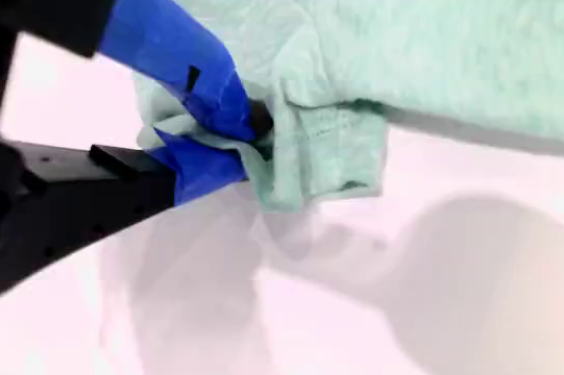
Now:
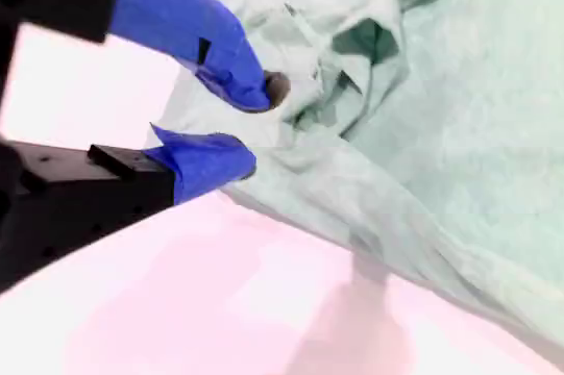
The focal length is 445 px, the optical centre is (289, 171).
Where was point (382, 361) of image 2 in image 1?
out of view
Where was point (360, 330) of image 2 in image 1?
[520, 309]
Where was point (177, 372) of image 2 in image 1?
[158, 314]
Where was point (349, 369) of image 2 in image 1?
[485, 369]
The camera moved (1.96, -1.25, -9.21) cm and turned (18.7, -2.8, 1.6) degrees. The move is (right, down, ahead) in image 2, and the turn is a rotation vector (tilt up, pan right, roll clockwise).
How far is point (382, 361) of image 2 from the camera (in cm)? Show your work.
Same point in image 1: out of view, so can't triangulate
Depth by eye: about 15.0 cm
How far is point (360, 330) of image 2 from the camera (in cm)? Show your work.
Same point in image 1: (520, 309)
Lens distortion: too large to triangulate
Depth by eye: about 15.6 cm
